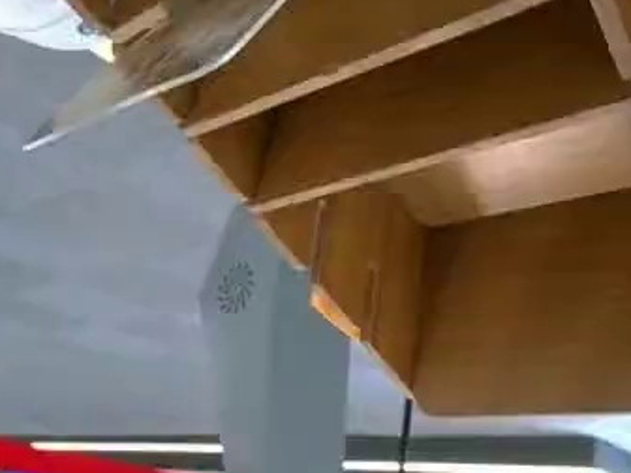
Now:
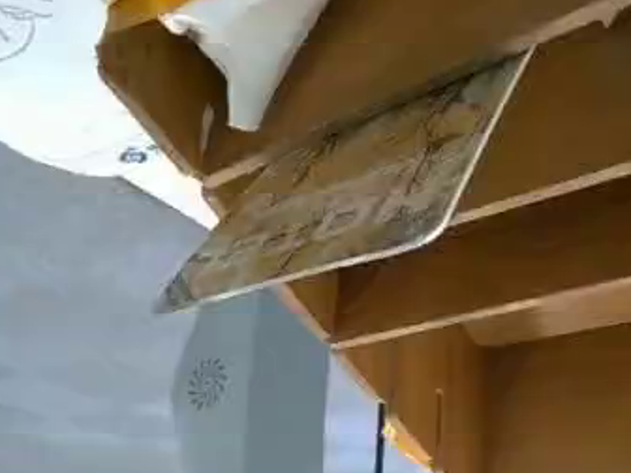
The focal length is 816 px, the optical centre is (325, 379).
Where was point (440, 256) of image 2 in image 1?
[350, 119]
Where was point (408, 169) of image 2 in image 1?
[242, 3]
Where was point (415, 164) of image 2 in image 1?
out of view
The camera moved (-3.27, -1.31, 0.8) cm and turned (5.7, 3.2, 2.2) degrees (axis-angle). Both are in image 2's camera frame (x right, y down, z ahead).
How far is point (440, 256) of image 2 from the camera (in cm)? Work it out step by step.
Match in image 1: (350, 119)
Lens distortion: small
Corrected for the turn = (350, 119) rotated by (-5.7, -3.2, -2.2) degrees = (296, 206)
Parallax in x = 296 - 440 = -144 px
Pixels from centre = 296 - 325 = -29 px
Depth = (focal length * move right - pixels from centre * move ahead) / parallax = (816 * (-3.27) - (-29) * 0.8) / (-144) = (-2668.32 - (-23.2)) / (-144) = -2645.12 / (-144) = 18.4 cm
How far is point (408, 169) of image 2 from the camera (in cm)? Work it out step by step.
Match in image 1: (242, 3)
Lens distortion: small
Corrected for the turn = (242, 3) rotated by (-5.7, -3.2, -2.2) degrees = (187, 99)
Parallax in x = 187 - 408 = -221 px
Pixels from centre = 187 - 325 = -138 px
Depth = (focal length * move right - pixels from centre * move ahead) / parallax = (816 * (-3.27) - (-138) * 0.8) / (-221) = (-2668.32 - (-110.4)) / (-221) = -2557.92 / (-221) = 11.6 cm
